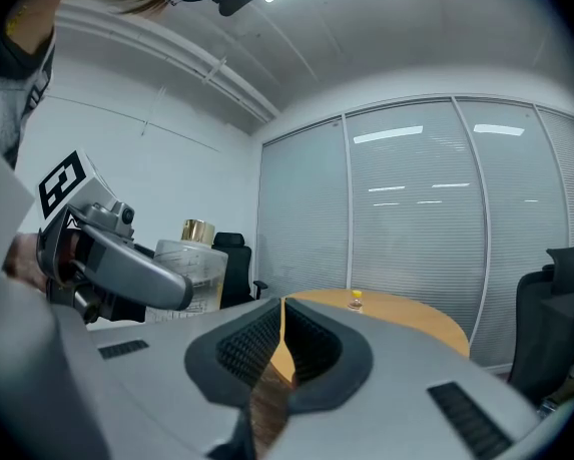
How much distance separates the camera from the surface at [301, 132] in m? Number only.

1.56

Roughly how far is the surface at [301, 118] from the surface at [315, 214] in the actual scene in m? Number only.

1.21

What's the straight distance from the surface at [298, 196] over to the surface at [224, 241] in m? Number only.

0.96

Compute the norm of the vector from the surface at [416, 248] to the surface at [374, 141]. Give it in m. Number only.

0.95

